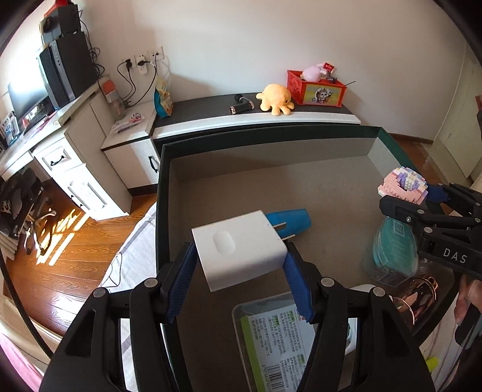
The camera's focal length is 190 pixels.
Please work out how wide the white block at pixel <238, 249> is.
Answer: Probably around 4.7 cm.
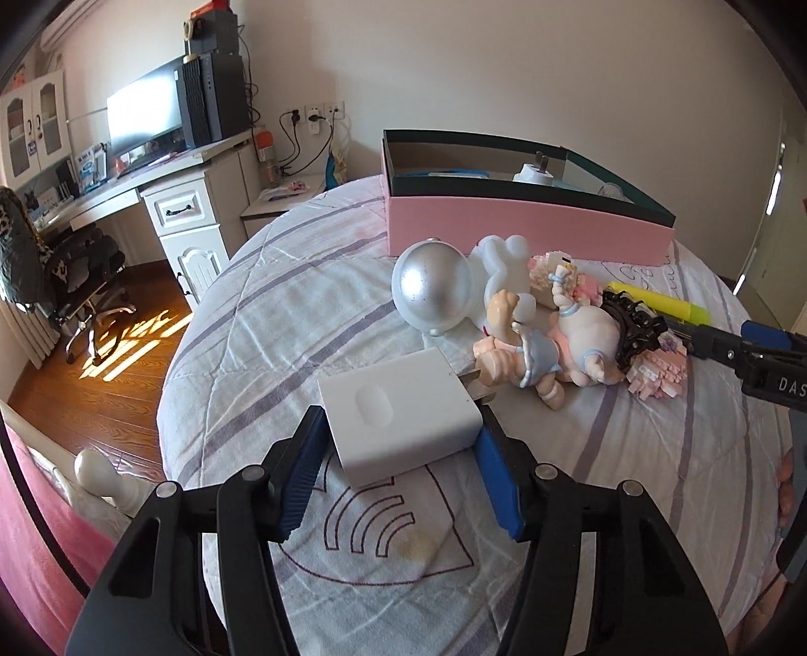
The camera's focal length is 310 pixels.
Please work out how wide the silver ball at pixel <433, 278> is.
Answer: Probably around 4.0 cm.
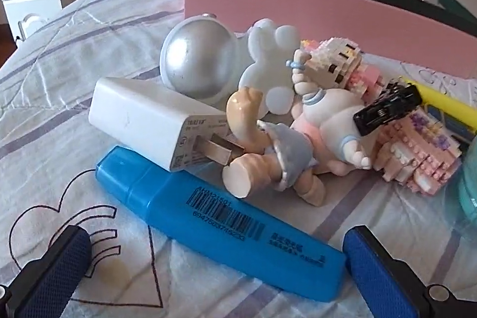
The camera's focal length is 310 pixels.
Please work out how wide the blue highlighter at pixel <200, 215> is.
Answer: Probably around 2.4 cm.
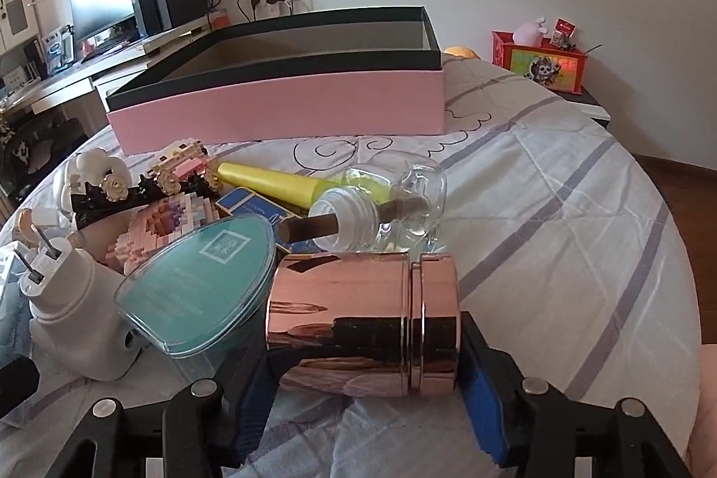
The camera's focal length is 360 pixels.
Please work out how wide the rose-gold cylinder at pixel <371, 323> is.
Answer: Probably around 5.2 cm.
